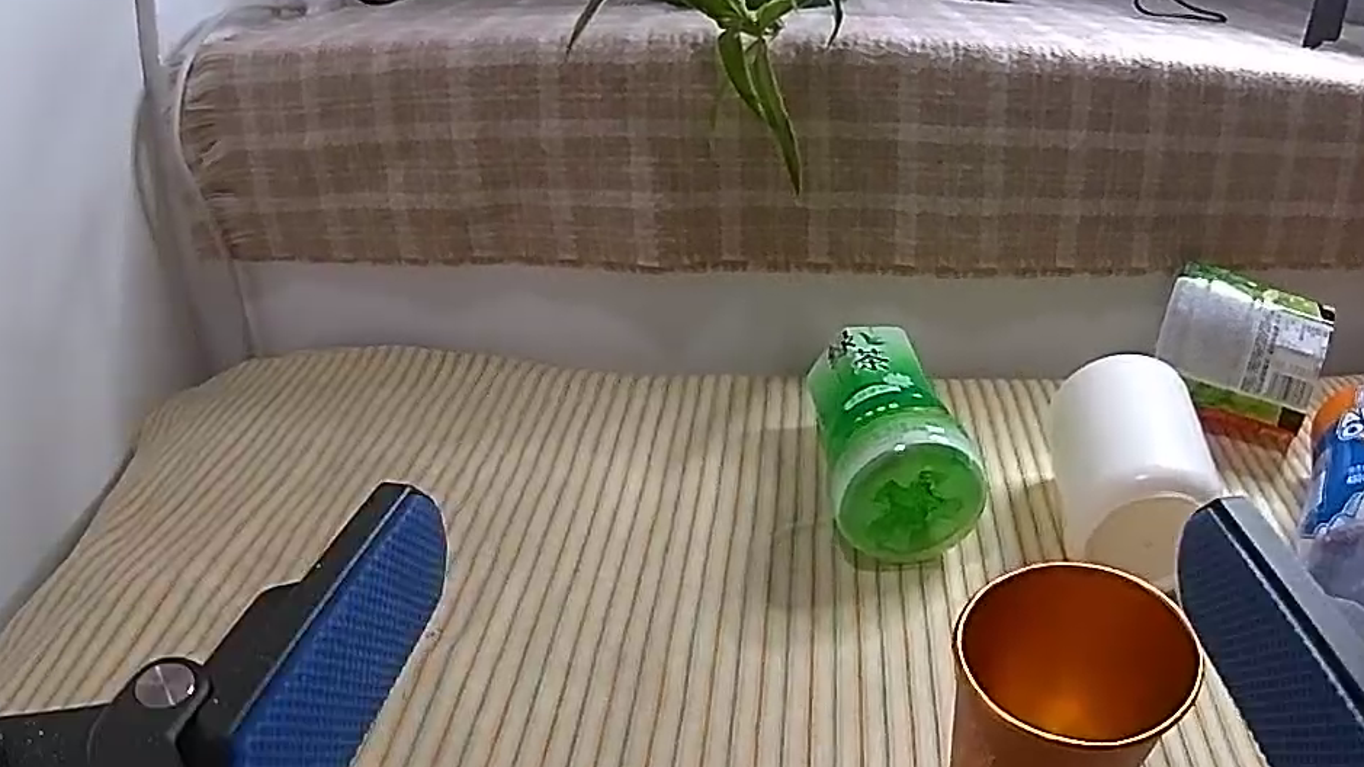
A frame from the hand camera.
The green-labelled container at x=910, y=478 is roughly 6.0 cm across.
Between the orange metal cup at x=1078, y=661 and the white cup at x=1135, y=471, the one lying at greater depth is the white cup.
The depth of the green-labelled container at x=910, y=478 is 36.2 cm.
